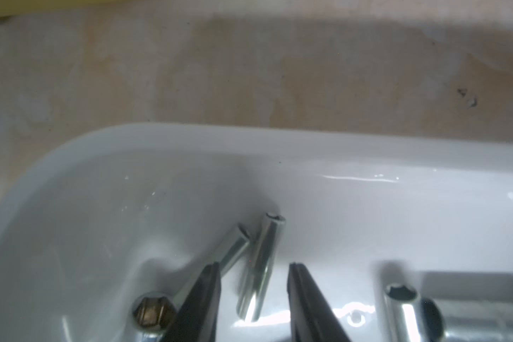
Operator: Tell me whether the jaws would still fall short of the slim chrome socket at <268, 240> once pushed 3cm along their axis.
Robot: No.
